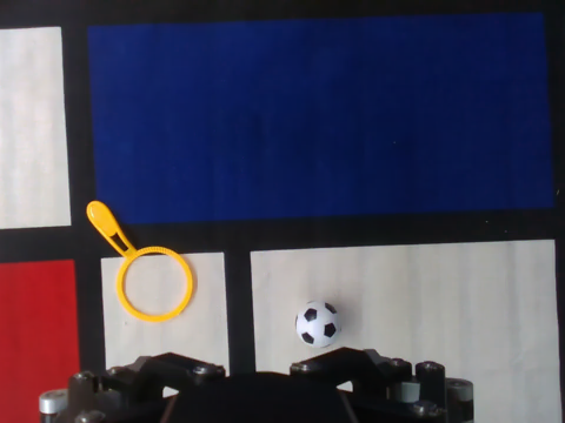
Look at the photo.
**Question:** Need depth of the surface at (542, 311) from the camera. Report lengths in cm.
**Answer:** 43.4 centimeters.

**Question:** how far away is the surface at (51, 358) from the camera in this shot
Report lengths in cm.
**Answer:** I'd estimate 41.4 centimeters.

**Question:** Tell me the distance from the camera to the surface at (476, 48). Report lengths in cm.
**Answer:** Around 43.0 centimeters.

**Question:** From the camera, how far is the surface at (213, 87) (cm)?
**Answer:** 41.9 centimeters.

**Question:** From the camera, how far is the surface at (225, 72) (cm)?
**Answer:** It's about 42.0 centimeters away.

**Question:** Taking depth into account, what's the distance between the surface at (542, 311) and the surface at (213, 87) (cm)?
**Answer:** Around 31.7 centimeters, point to point.

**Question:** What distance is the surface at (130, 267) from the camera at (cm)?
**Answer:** I'd estimate 41.7 centimeters.

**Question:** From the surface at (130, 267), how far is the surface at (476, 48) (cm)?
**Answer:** Roughly 32.6 centimeters.

